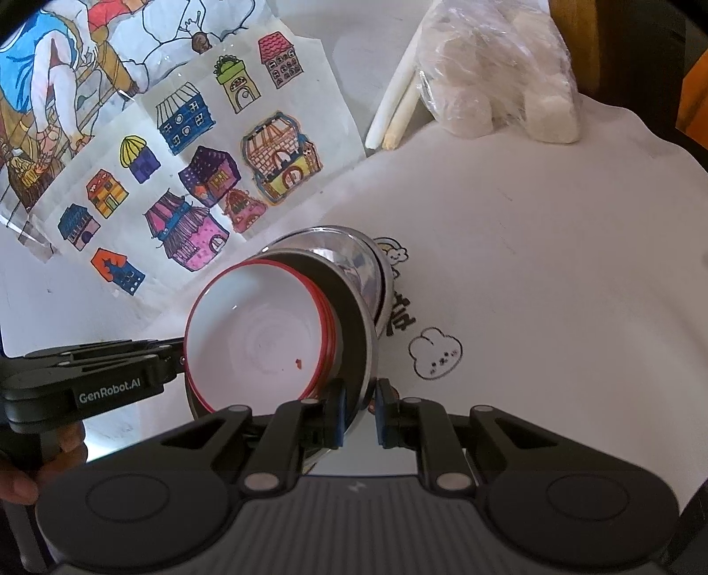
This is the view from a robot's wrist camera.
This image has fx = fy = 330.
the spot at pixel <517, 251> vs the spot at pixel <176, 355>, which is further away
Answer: Farther: the spot at pixel <517, 251>
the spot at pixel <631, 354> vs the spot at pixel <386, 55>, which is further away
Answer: Farther: the spot at pixel <386, 55>
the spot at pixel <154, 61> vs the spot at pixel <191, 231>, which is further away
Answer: Farther: the spot at pixel <191, 231>
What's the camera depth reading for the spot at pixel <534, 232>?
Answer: The depth is 26.8 cm.
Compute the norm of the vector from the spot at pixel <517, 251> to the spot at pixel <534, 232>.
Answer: Close to 2.9 cm.
